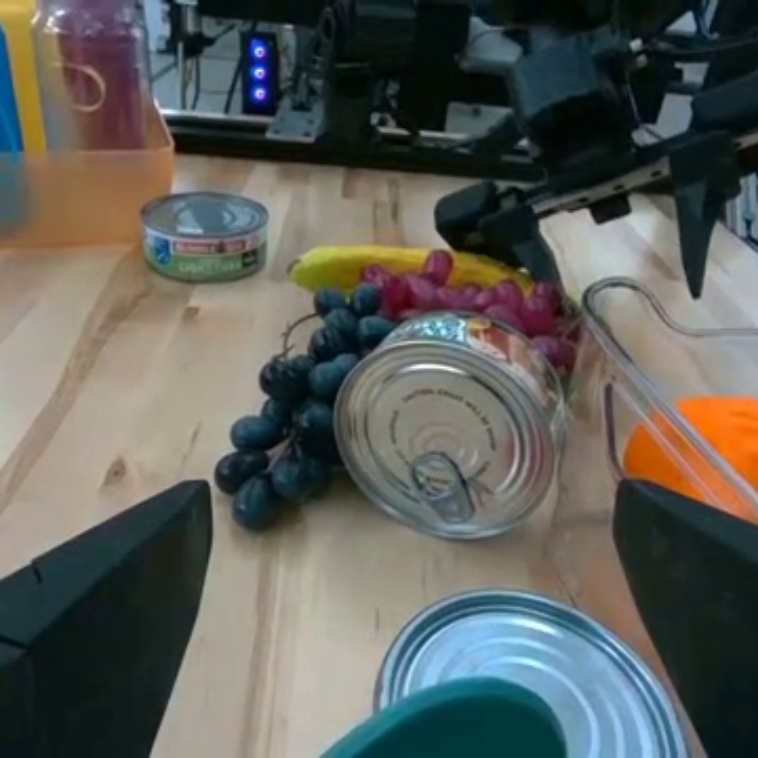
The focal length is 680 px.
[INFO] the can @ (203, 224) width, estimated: 8 centimetres
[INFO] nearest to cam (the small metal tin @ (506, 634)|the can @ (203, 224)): the small metal tin
